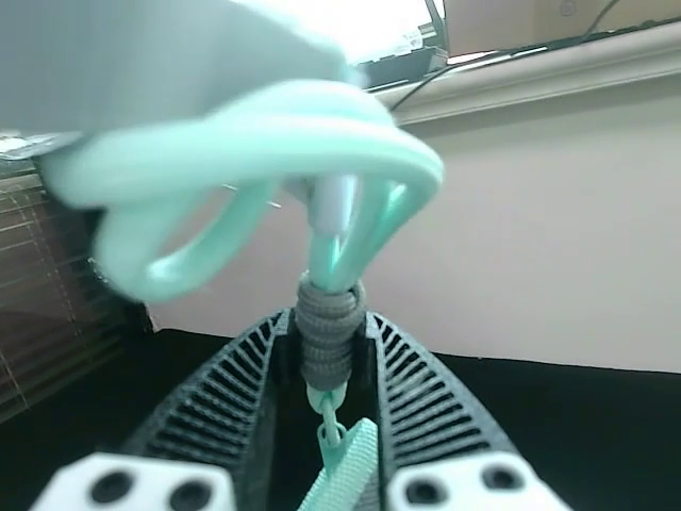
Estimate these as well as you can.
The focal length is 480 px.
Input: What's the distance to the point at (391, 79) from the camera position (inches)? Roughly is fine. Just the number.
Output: 17
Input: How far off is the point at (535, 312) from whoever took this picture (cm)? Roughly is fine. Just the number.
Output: 44
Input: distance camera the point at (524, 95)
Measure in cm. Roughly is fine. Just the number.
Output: 35
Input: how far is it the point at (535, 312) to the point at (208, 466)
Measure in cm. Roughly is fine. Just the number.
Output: 41
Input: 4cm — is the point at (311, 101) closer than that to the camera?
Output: nope
